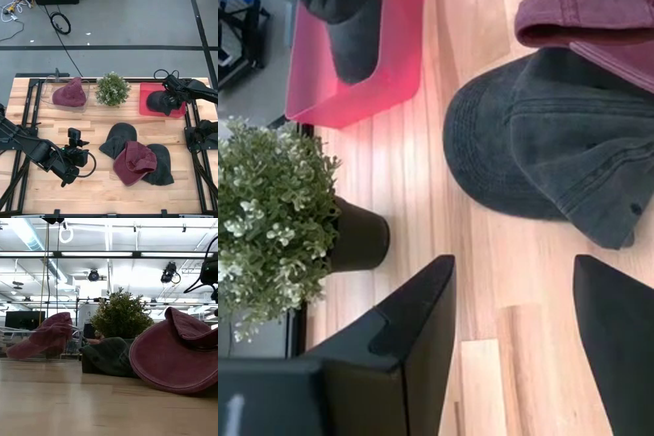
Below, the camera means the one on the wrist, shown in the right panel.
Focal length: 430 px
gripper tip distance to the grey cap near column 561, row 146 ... 215 mm
